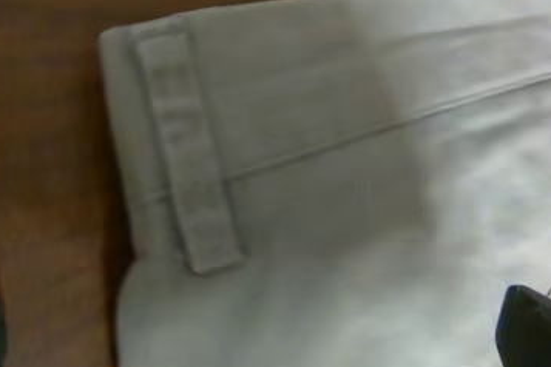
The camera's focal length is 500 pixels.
[request] What's the image-vertical offset of the khaki cloth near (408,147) from the gripper's line in the wrist camera?
[reply] 0.019 metres up
[request] Operator question: is the khaki cloth on the right of the gripper?
[reply] yep
[request] How far is the khaki cloth beyond where the jaws currently end, along the gripper axis?
[reply] approx. 0.043 metres
